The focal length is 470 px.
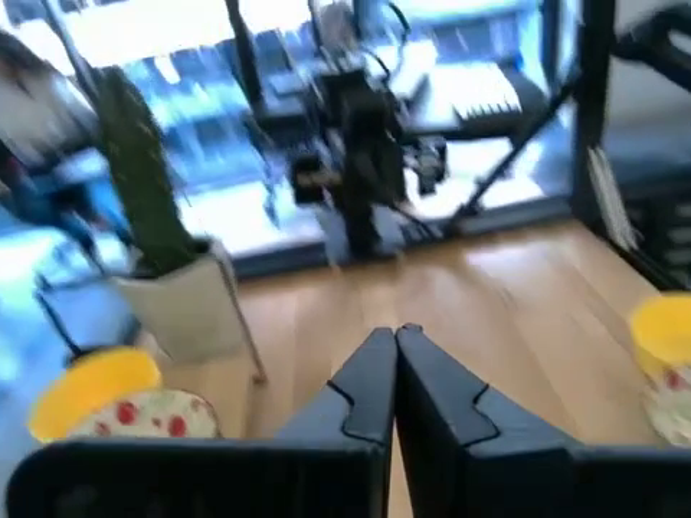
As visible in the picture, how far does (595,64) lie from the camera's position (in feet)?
2.12

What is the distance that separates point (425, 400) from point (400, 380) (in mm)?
13

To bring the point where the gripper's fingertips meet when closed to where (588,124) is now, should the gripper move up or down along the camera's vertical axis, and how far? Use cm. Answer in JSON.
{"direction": "up", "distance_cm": 22.1}

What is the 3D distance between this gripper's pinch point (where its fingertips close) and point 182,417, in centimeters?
33.5

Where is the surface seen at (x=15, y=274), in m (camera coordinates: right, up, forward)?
(-2.083, -0.095, 2.917)

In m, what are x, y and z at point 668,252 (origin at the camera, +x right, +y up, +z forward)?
(0.556, 0.011, 0.793)

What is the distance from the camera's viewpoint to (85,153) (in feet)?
6.83

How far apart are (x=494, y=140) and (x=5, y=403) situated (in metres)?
2.09

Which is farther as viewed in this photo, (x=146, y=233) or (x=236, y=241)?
(x=236, y=241)

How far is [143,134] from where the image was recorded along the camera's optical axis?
19.40 inches

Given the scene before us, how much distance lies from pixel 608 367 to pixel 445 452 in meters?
0.52

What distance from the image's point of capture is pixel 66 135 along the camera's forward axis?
2.12 metres

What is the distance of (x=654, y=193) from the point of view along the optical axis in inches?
29.67

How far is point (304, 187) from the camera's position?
53.6cm

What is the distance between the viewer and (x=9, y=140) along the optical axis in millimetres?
2091

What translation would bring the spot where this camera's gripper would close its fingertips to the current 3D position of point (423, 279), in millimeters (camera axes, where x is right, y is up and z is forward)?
(106, -11, 585)

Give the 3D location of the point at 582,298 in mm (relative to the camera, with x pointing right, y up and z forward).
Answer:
(306, -51, 599)

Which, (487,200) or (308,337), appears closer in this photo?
(308,337)

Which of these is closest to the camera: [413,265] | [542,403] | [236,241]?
[542,403]

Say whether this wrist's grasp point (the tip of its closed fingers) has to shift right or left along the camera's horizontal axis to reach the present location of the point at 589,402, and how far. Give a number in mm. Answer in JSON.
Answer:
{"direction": "right", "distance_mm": 235}

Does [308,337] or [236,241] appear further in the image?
[236,241]

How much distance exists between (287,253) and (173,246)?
256 millimetres

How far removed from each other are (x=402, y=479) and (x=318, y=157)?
351 mm

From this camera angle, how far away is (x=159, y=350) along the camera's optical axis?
2.082 feet

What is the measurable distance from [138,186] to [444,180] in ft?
1.16

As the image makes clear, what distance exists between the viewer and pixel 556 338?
0.54 meters

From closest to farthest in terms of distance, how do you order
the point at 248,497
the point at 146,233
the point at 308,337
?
the point at 248,497 → the point at 146,233 → the point at 308,337
